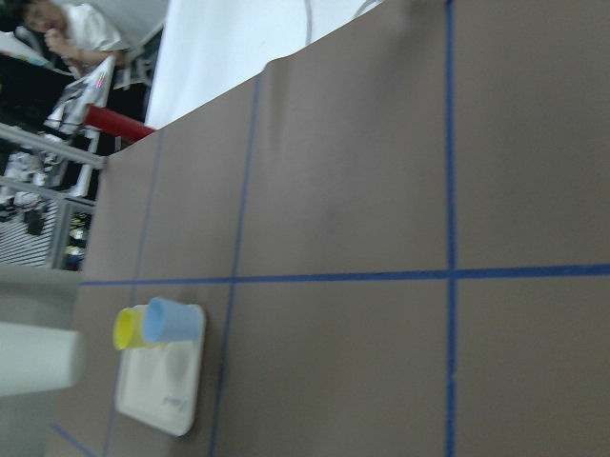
Is the surface at (401, 341) nearer the camera than the surface at (94, 218), or is it the reverse? Use a full sentence. Answer: Of the surface at (401, 341) and the surface at (94, 218), the lower depth value goes to the surface at (401, 341).
Is the surface at (101, 238) nearer the camera than the surface at (20, 281), or is it the reverse? Use a full sentence. Answer: Of the surface at (101, 238) and the surface at (20, 281), the lower depth value goes to the surface at (101, 238).
Is the surface at (500, 31) nearer the camera than the surface at (595, 241), or is it the reverse? Use a full sentence. Answer: Of the surface at (500, 31) and the surface at (595, 241), the lower depth value goes to the surface at (595, 241).
